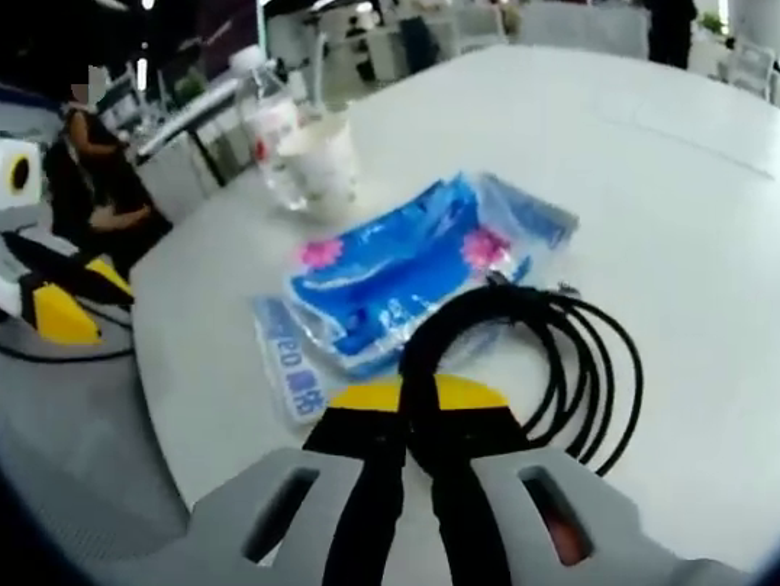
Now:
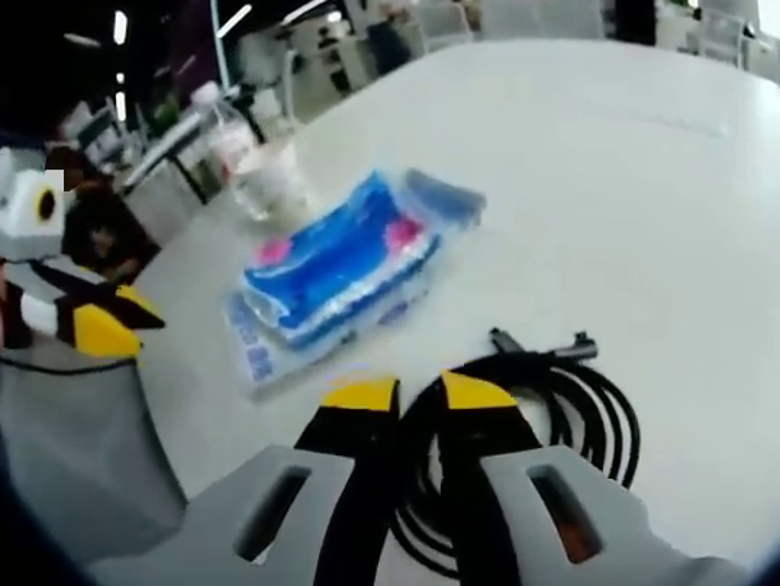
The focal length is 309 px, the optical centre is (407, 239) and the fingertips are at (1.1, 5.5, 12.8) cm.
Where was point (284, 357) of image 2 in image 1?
[337, 387]
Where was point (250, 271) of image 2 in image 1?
[298, 279]
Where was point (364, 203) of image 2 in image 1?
[447, 211]
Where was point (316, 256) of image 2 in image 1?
[385, 268]
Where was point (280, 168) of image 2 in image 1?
[330, 154]
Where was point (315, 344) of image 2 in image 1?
[379, 376]
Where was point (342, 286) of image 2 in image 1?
[417, 309]
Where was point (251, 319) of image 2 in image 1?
[295, 336]
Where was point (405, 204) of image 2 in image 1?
[490, 216]
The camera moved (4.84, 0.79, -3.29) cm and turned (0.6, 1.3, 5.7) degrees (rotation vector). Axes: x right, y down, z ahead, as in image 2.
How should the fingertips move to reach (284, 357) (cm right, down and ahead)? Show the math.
In image 1: (337, 387)
Lens distortion: too large to triangulate
Depth ≈ 18.1 cm
Right of the camera ≈ -8.1 cm
Down from the camera ≈ 7.8 cm
From the fingertips = (right, down, depth) - fingertips = (-8.1, 7.8, 18.1) - (1.1, 5.5, 12.8) = (-9.2, 2.3, 5.3) cm
Between the fingers? no
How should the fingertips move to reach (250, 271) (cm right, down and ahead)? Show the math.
In image 1: (298, 279)
Lens distortion: too large to triangulate
Depth ≈ 19.5 cm
Right of the camera ≈ -11.0 cm
Down from the camera ≈ 2.3 cm
From the fingertips = (right, down, depth) - fingertips = (-11.0, 2.3, 19.5) - (1.1, 5.5, 12.8) = (-12.1, -3.2, 6.7) cm
Between the fingers? no
